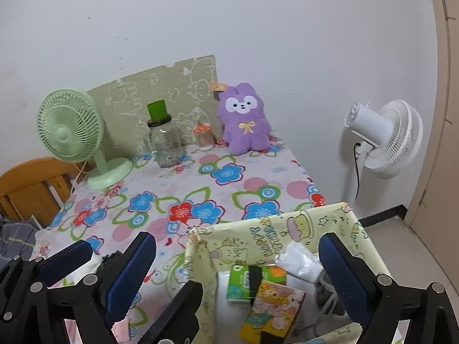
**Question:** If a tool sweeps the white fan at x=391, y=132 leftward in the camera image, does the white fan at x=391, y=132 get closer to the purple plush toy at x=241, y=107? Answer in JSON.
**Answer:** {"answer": "yes"}

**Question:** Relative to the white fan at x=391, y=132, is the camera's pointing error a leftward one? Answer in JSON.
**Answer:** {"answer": "yes"}

